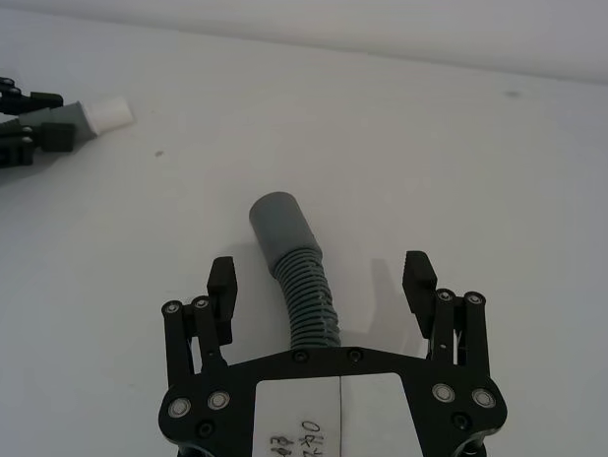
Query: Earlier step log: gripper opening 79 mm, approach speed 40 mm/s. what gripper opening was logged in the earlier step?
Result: The logged gripper opening was 79 mm.
Query: Is the spot at (311, 75) or the table seen at (500, 158) the nearer one?
Result: the table seen at (500, 158)
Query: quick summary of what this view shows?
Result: A black two-finger gripper is open over a grey ribbed hose on a white surface, with part of another black gripper holding a grey and white piece at the left.
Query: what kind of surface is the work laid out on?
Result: It's a plain, smooth white surface with a couple of faint marks.
